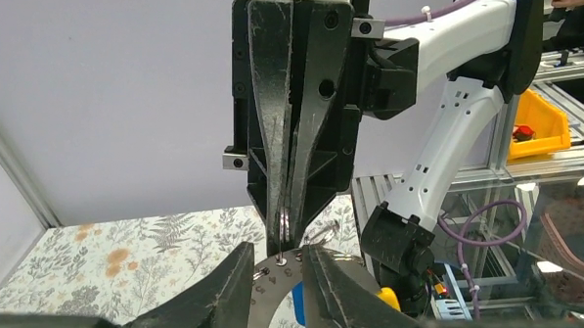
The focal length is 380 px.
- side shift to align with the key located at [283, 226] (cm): right 0.3
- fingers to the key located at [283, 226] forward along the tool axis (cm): 1.2
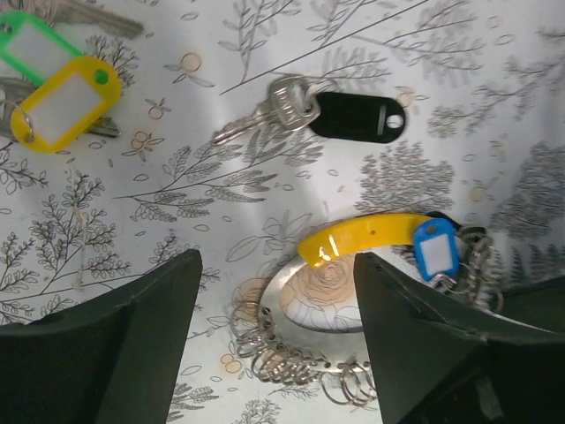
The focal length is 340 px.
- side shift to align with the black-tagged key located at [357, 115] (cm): right 3.9
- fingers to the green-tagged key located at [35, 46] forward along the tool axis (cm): 6.0
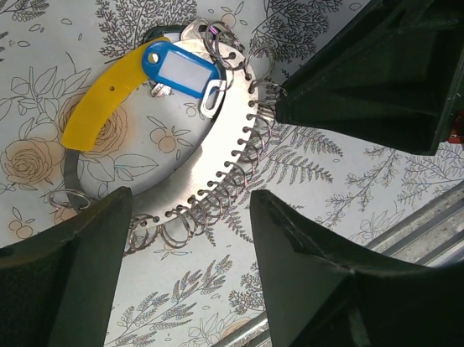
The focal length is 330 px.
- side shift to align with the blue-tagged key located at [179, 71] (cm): left 0.6
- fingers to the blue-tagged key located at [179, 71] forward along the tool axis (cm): 7.1
